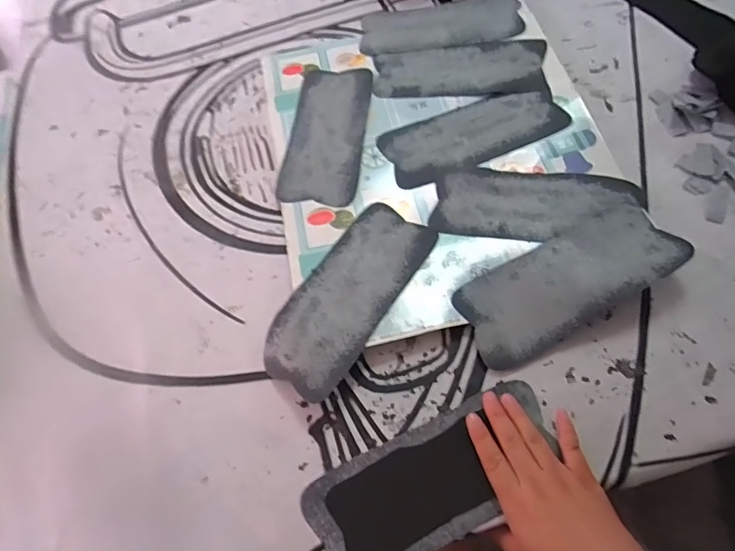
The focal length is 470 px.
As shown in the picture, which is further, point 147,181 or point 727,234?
point 147,181

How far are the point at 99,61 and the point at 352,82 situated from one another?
15.77 inches

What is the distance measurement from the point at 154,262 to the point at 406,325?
1.000 ft

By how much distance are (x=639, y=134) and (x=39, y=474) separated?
0.753 metres

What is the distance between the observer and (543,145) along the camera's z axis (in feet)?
1.878

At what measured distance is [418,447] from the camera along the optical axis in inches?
17.25

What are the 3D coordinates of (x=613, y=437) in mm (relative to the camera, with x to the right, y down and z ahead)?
(223, 147, 408)

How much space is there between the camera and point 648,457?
39.7cm

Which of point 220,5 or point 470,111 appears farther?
point 220,5

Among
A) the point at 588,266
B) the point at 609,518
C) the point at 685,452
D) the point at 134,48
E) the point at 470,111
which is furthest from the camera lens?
the point at 134,48

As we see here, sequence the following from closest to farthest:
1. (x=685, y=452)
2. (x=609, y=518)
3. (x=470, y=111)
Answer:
(x=609, y=518) < (x=685, y=452) < (x=470, y=111)

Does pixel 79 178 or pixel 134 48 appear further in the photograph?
pixel 134 48

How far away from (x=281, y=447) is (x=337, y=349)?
0.345 feet

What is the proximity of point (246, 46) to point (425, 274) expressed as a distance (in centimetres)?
48.6

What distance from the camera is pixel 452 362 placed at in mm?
469

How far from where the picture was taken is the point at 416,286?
1.638 feet

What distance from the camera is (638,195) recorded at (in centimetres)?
50.9

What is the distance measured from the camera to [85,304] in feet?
1.832

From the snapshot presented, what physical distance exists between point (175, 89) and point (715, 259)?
0.731m

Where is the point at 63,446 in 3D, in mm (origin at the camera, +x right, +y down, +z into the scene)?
(-295, 167, 493)

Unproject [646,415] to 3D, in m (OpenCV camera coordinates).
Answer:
(0.257, 0.129, 0.413)

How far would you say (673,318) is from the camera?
0.449 metres

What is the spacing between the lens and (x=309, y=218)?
56.0 cm
